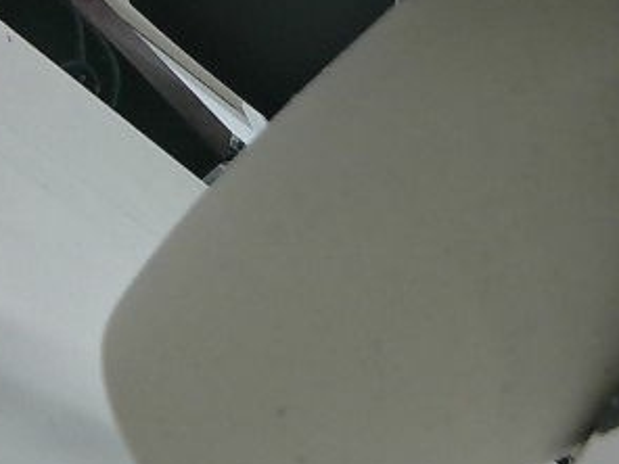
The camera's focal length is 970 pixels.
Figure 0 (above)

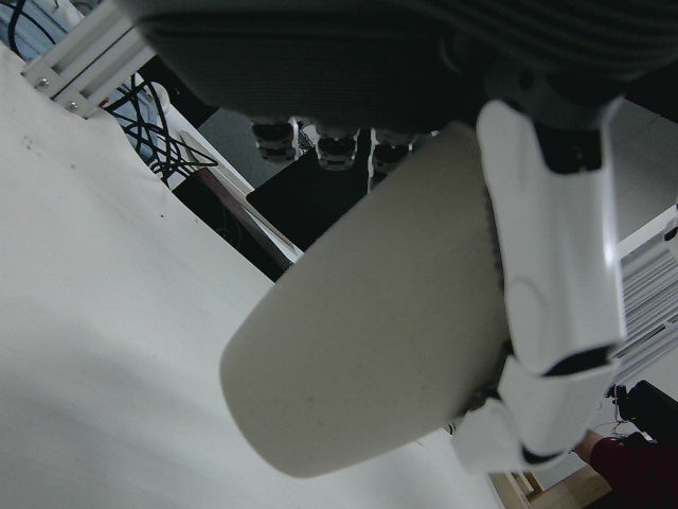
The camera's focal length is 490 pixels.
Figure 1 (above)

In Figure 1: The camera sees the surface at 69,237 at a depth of 37.2 cm.
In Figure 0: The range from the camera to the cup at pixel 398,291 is 11.5 cm.
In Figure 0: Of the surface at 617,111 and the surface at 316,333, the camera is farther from the surface at 316,333.
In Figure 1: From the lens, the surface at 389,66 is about 8.3 cm away.
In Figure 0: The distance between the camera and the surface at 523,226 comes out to 10.8 cm.
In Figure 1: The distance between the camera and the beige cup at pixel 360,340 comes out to 11.4 cm.
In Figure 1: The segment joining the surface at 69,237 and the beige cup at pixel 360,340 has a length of 33.4 cm.
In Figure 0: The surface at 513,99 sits 10.4 cm from the camera.
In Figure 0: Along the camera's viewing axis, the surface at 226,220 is 12.9 cm out.
